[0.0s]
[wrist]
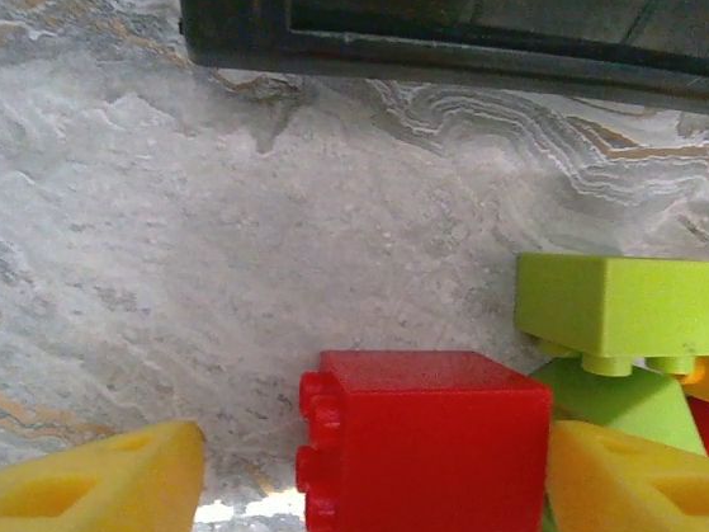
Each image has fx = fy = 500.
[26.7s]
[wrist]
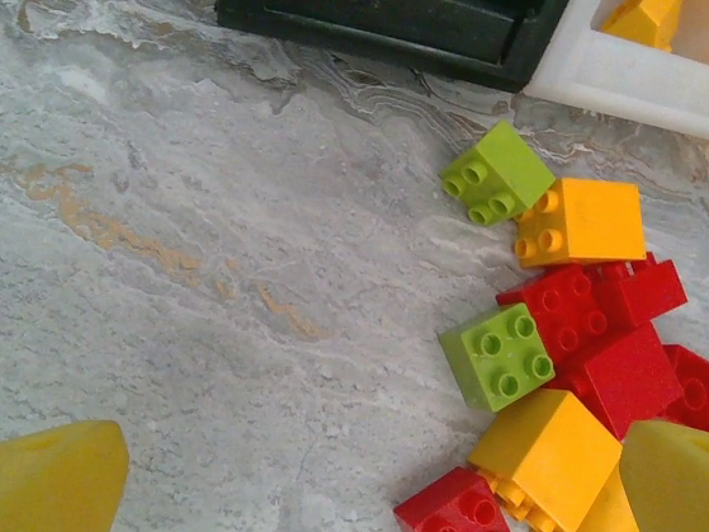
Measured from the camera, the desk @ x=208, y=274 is 0.179 m away.
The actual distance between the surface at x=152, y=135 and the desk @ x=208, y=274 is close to 0.055 m.
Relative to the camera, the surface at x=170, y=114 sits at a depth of 0.184 m.
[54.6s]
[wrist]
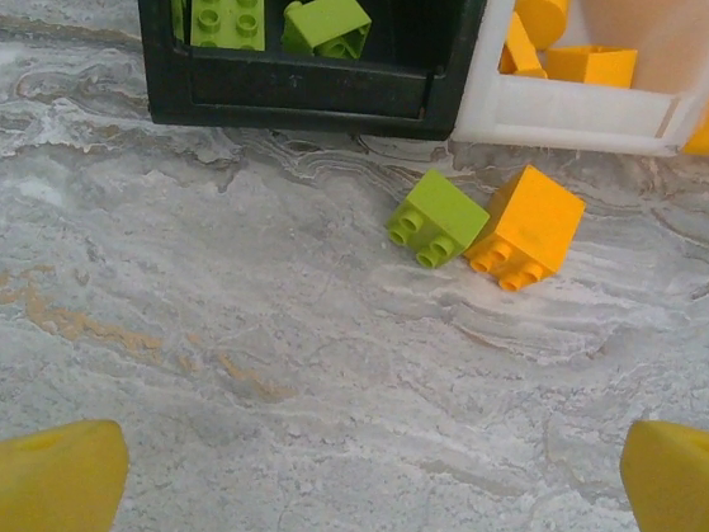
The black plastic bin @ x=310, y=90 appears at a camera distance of 0.190 m.
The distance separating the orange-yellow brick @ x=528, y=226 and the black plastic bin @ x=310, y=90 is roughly 0.103 m.
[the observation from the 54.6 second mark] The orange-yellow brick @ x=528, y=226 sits 0.203 m from the camera.
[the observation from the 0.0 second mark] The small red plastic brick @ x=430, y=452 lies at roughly 0.084 m from the camera.
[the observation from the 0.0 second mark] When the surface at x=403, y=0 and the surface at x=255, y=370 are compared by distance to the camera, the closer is the surface at x=403, y=0.
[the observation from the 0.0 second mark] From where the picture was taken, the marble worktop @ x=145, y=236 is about 0.103 m away.
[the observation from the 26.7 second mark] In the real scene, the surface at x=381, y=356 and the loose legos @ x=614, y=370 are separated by 0.088 m, point to point.
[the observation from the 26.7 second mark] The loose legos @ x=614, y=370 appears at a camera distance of 0.184 m.
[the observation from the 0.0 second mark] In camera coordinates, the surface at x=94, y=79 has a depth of 0.099 m.
